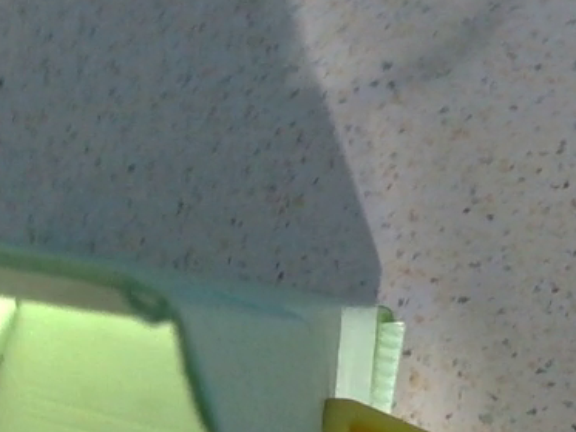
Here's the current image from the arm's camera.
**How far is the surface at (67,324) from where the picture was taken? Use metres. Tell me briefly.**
The camera is separated from the surface at (67,324) by 0.226 metres.

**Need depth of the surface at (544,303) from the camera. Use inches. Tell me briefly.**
From the lens, the surface at (544,303) is about 7.9 inches away.

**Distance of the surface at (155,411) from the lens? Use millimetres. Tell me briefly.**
Measured from the camera, the surface at (155,411) is 208 millimetres away.

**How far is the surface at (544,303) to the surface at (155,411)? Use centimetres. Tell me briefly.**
The distance from the surface at (544,303) to the surface at (155,411) is 13.7 centimetres.

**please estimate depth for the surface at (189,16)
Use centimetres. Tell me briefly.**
Relative to the camera, the surface at (189,16) sits at a depth of 26.3 centimetres.

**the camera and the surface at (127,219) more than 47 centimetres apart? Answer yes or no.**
no

